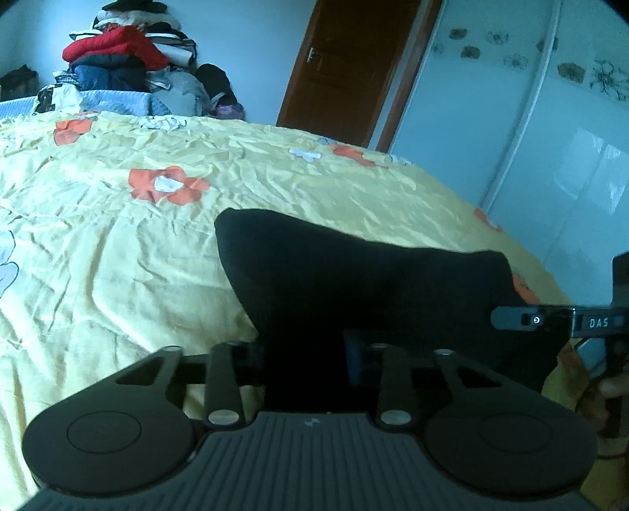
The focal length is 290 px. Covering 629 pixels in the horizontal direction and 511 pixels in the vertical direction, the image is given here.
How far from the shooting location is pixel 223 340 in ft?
0.509

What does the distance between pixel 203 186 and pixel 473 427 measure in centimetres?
31.1

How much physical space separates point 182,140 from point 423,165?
1122 millimetres

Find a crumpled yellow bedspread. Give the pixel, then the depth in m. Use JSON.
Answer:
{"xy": [118, 244], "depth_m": 0.185}

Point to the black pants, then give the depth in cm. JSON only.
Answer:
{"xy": [354, 275], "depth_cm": 17.0}

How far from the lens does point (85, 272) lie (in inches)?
6.05

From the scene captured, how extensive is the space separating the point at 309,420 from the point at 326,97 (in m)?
2.556

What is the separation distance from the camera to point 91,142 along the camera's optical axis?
318 millimetres

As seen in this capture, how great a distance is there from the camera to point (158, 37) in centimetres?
121.5

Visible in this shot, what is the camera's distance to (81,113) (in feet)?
1.414

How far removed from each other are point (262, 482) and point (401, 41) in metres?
2.869

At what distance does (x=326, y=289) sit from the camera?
162 mm

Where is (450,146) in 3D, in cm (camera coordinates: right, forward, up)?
(57.6, 106.7, 49.3)

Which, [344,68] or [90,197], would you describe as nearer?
[90,197]

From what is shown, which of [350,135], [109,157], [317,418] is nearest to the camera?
[317,418]

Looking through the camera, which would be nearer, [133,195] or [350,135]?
[133,195]

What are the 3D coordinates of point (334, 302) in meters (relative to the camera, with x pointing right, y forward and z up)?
(0.012, 0.158, -0.020)

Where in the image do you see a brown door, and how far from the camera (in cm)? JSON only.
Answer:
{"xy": [346, 67], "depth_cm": 205.0}

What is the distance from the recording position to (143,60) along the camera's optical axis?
1177mm

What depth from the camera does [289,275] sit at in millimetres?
164
